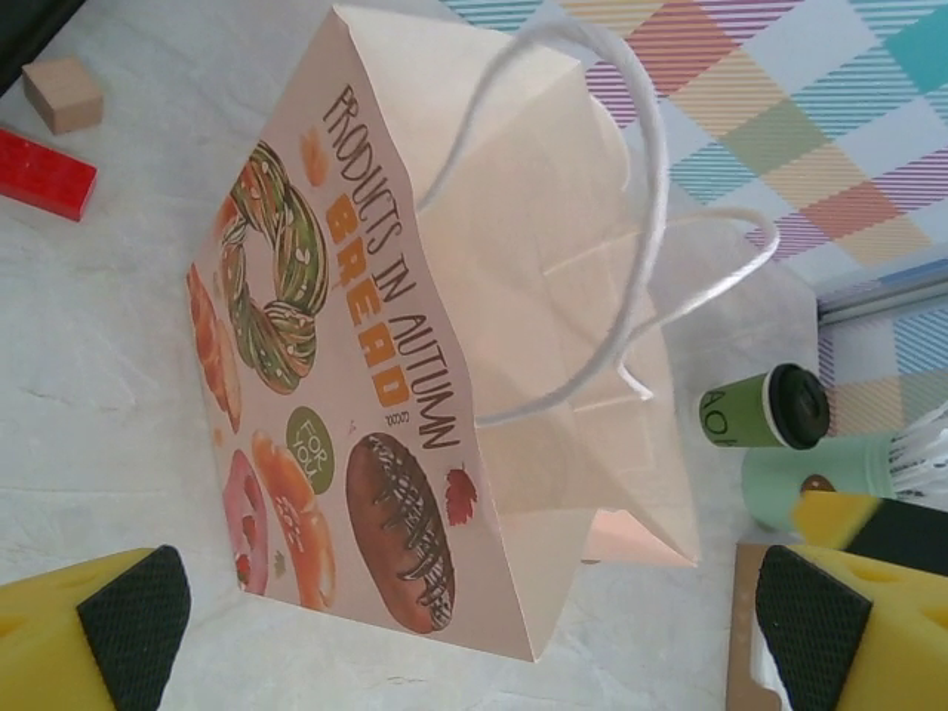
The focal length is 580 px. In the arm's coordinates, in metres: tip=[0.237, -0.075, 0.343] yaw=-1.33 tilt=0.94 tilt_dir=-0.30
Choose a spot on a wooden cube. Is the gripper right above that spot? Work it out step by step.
Wooden cube: pixel (64, 92)
Spot straight below the gripper: (153, 554)
Offset right in the picture ≈ -0.093 m
Offset up in the picture ≈ 0.265 m
Picture right, in the arm's axes = (cos(yaw), sin(yaw)) = (cos(-1.33), sin(-1.33)) = (0.238, -0.971)
Picture up, in the arm's axes = (-sin(yaw), cos(yaw)) = (0.971, 0.238)
Move = offset right * picture right + offset up * picture up = -0.093 * (0.238, -0.971) + 0.265 * (0.971, 0.238) = (0.235, 0.153) m
Goal = tip + move = (0.237, -0.075) + (0.235, 0.153) = (0.472, 0.078) m
Distance to move = sqrt(0.235^2 + 0.153^2) = 0.280 m
Lined up (within 0.02 m)? 0.280 >= 0.02, so no
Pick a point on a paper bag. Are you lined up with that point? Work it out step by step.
Paper bag: pixel (363, 325)
Spot straight below the gripper: (153, 554)
Offset right in the picture ≈ 0.025 m
Offset up in the picture ≈ 0.081 m
Picture right, in the arm's axes = (cos(yaw), sin(yaw)) = (cos(-1.33), sin(-1.33)) = (0.238, -0.971)
Picture up, in the arm's axes = (-sin(yaw), cos(yaw)) = (0.971, 0.238)
Move = offset right * picture right + offset up * picture up = 0.025 * (0.238, -0.971) + 0.081 * (0.971, 0.238) = (0.085, -0.005) m
Goal = tip + move = (0.237, -0.075) + (0.085, -0.005) = (0.322, -0.080) m
Distance to move = sqrt(0.085^2 + (-0.005)^2) = 0.085 m
Lined up (within 0.02 m)? 0.085 >= 0.02, so no
